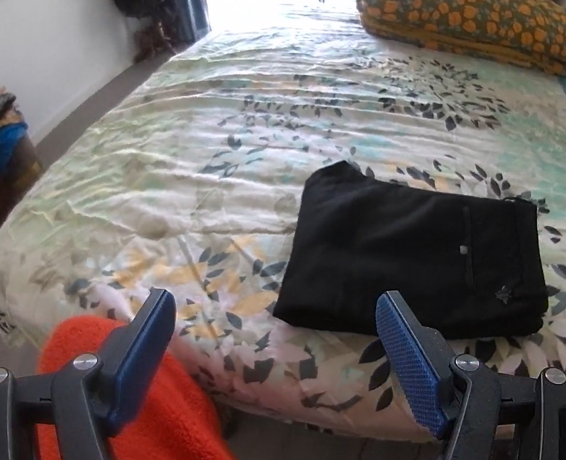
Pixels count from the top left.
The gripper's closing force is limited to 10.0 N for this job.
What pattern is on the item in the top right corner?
It has orange flower-like shapes on a dark greenish background.
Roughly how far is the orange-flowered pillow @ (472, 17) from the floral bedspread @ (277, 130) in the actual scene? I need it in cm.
84.9 centimetres
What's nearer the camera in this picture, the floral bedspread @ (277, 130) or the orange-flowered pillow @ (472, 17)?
the floral bedspread
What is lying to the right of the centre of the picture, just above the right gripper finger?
It is a folded black piece of clothing.
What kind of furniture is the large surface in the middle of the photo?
It looks like a bed covered with a light sheet.
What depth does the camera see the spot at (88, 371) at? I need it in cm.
6.8 centimetres
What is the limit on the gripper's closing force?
10.0 N
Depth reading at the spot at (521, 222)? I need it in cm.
34.3 centimetres
